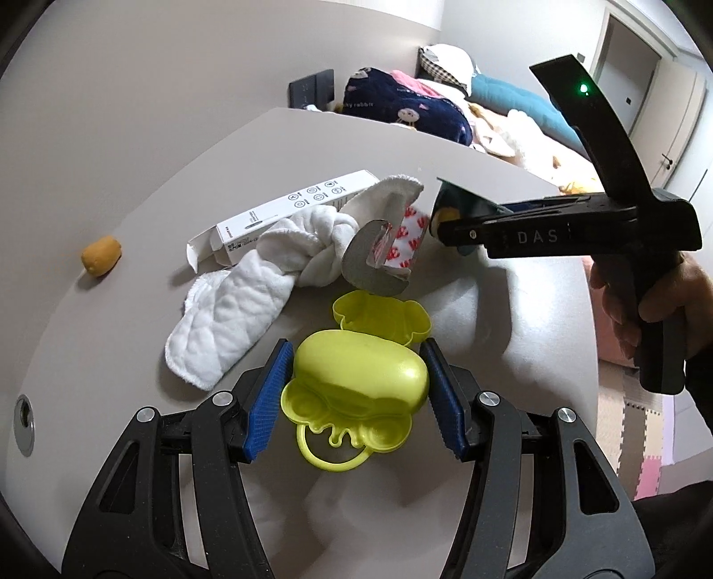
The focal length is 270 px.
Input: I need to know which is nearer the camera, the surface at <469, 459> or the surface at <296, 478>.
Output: The surface at <469, 459>.
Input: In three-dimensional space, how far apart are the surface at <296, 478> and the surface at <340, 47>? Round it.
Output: Around 77 cm.
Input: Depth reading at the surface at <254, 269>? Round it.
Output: Around 16 cm.
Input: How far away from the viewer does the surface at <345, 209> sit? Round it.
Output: Around 18 cm.
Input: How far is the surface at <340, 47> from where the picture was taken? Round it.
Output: Around 48 cm.
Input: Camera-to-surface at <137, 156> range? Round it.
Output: Around 21 cm.
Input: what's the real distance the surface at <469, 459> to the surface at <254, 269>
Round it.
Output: Around 15 cm.
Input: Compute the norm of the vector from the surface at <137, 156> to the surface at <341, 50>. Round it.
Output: Around 56 cm.
